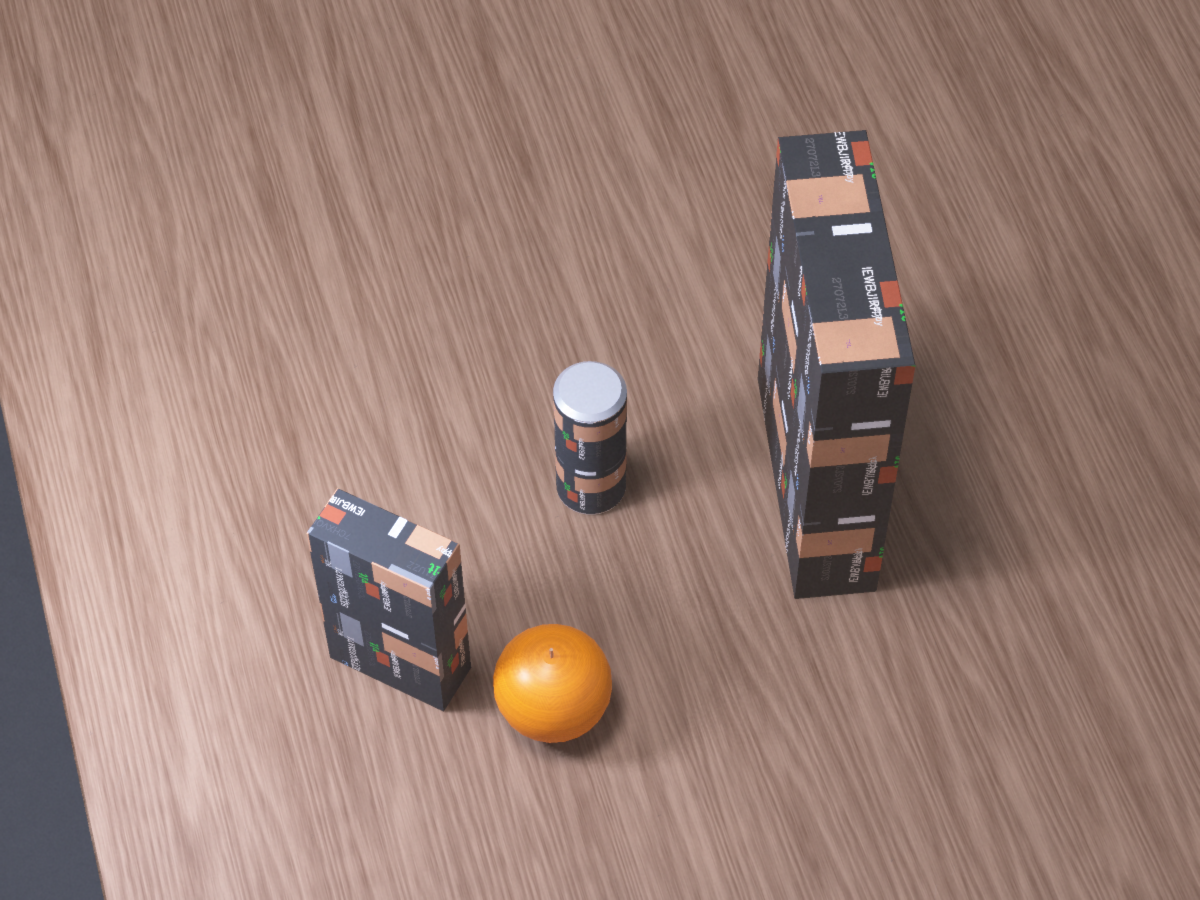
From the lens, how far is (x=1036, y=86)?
2.19 m

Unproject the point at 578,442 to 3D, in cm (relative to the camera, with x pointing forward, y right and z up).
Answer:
(186.9, -1.6, 0.5)

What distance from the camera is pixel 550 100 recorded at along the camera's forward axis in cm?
218.0

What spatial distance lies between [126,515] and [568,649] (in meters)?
0.38

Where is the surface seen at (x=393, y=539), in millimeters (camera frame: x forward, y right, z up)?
(1737, -139, -60)

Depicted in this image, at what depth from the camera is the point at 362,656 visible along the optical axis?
1.86 metres

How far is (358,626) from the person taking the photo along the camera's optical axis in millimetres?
1818

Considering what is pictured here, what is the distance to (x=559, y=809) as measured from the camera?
5.973 ft

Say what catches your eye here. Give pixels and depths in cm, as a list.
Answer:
- can [590, 437]: 186.1 cm

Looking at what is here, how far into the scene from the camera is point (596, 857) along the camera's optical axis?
1.80m

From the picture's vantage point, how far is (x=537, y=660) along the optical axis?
1799mm

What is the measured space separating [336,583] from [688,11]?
0.70m

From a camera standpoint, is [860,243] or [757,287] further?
[757,287]

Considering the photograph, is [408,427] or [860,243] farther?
[408,427]

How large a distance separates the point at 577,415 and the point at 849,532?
0.21 metres

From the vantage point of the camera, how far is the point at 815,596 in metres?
1.91

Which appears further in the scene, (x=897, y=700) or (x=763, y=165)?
(x=763, y=165)

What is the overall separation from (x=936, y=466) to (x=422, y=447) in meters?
0.40
